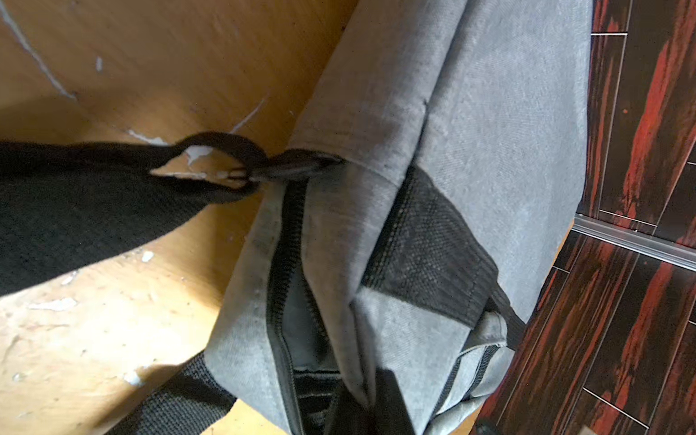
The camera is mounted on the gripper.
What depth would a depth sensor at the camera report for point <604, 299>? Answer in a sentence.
The image puts point <604, 299> at a depth of 695 mm.
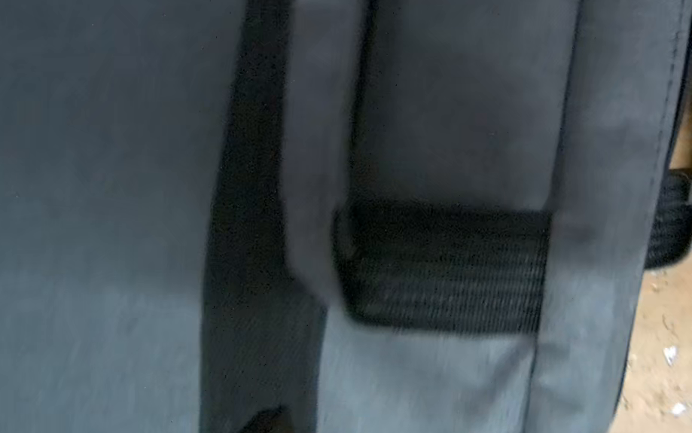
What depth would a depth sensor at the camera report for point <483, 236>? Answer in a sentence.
The image puts point <483, 236> at a depth of 141 mm.
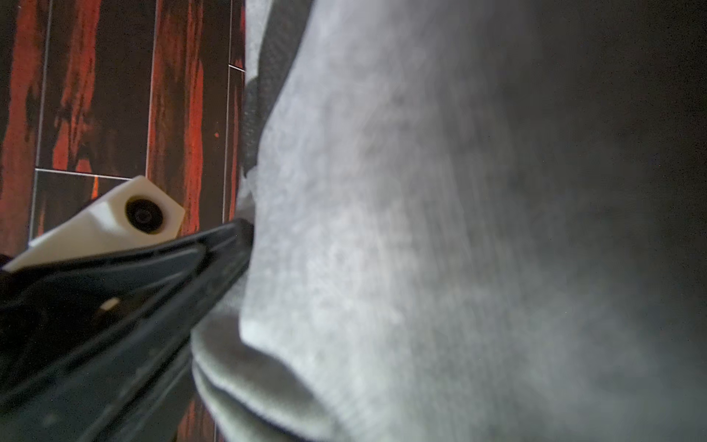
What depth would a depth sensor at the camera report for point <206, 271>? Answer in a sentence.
The image puts point <206, 271> at a depth of 69 mm.
